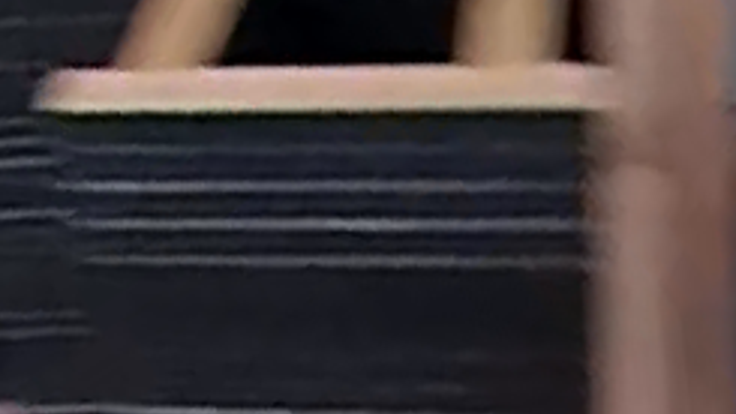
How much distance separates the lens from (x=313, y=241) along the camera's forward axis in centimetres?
58.8

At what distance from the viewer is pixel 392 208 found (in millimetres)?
567

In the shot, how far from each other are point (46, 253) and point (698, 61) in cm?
75.4

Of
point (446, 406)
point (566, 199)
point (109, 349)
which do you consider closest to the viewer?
point (566, 199)

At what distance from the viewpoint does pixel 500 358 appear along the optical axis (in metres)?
0.611

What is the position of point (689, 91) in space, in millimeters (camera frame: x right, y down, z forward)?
(98, -35, 512)

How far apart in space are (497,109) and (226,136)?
0.090 meters

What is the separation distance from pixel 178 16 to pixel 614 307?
0.636 feet

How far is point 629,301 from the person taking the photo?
1.835 ft

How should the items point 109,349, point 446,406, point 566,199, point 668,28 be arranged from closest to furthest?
point 668,28, point 566,199, point 446,406, point 109,349

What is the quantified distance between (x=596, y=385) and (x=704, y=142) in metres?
0.108

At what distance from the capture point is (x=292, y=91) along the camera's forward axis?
560 mm

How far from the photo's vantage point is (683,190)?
535 mm

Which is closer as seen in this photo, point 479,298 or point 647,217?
point 647,217

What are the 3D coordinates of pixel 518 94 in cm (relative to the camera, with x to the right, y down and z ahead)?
(4.9, -3.7, 55.0)

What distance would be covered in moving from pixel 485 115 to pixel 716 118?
0.074m

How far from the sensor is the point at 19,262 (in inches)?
47.58

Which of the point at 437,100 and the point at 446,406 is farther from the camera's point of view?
the point at 446,406

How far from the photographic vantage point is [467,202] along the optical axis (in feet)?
1.852

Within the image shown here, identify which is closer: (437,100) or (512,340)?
(437,100)

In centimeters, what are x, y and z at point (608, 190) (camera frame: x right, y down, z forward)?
(7.6, -0.5, 53.0)

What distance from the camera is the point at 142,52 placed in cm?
61.0

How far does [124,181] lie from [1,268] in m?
0.674
